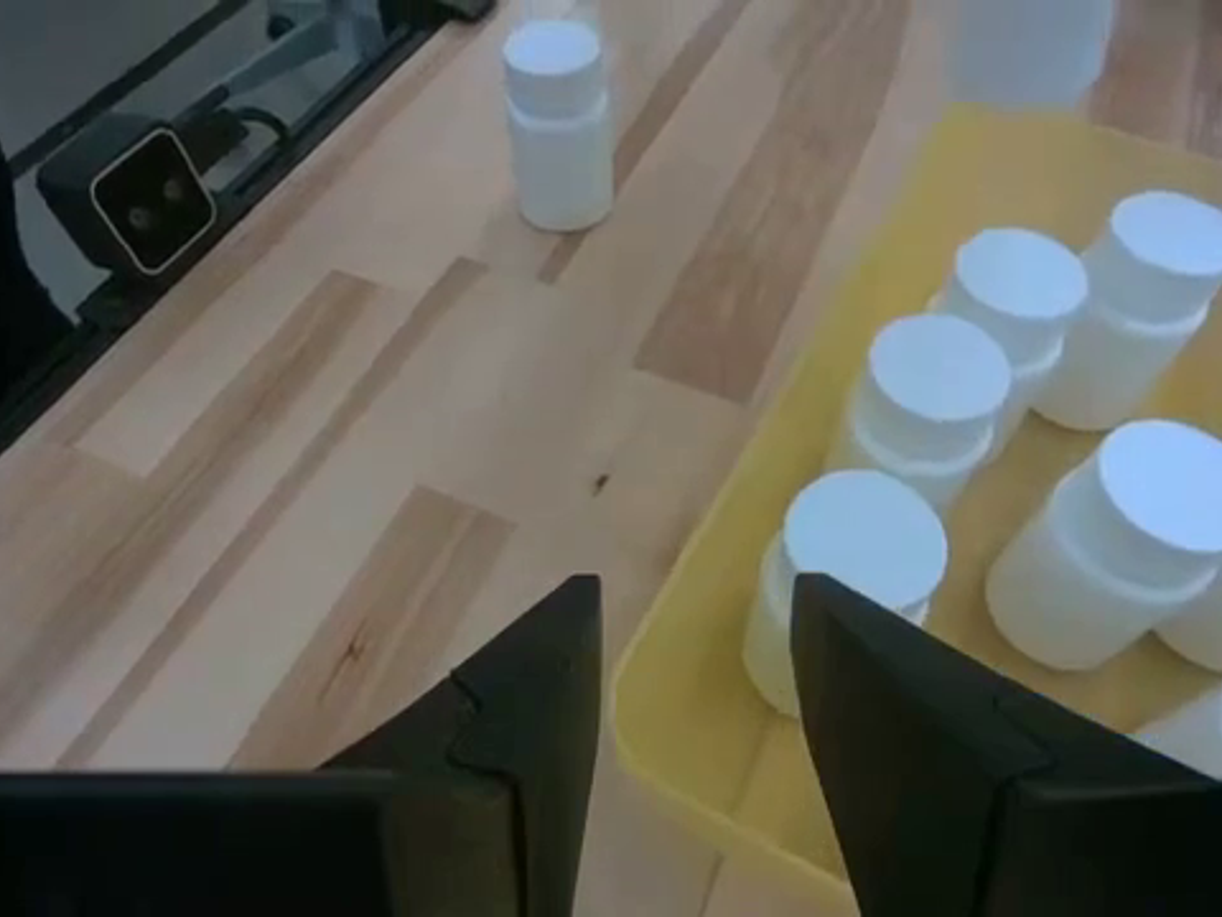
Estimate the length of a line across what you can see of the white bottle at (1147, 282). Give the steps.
Physical size ≈ 7.6 cm
Opposite edges: (1062, 424), (1196, 201)
Size in the image = √((1196 - 1062)² + (424 - 201)²) = 260 px
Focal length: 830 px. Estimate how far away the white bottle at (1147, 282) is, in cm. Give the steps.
Distance from the camera = focal length · physical size / size in the image = 830 · 7.6 / 260 = 24.3 cm
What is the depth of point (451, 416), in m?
0.29
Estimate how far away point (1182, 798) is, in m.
0.04
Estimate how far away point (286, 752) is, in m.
0.23
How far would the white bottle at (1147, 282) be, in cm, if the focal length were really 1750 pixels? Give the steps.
Distance from the camera = focal length · physical size / size in the image = 1750 · 7.6 / 260 = 51.2 cm
